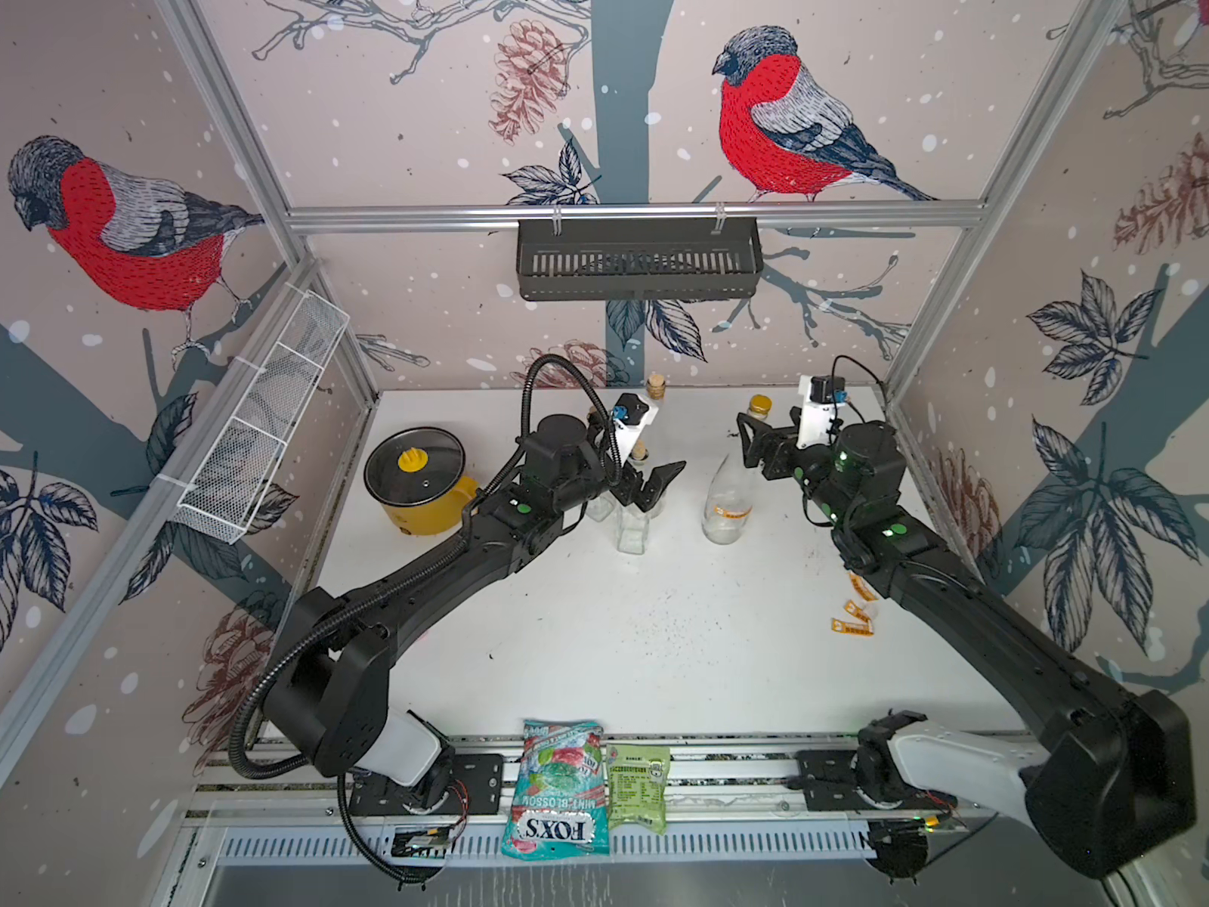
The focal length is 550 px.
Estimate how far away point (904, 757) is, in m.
0.625
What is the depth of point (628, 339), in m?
1.183
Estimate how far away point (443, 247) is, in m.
1.024
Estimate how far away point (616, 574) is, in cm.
96.0
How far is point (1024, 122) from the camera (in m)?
0.838
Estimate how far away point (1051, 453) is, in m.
0.796
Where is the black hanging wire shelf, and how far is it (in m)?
(554, 264), 0.949 m
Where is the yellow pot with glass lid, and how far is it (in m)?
(418, 479), 0.924 m
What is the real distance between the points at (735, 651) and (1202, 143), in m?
0.830
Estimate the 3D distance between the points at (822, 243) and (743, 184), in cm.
19.4
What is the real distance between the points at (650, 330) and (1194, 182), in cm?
79.0
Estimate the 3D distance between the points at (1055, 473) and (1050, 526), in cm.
8.1
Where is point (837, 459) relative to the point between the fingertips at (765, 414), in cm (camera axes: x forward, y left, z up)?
-18.3, -2.5, -5.7
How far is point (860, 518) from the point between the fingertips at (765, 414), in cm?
22.5
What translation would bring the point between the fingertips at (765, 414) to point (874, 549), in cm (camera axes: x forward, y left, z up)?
-21.2, -5.1, -14.8
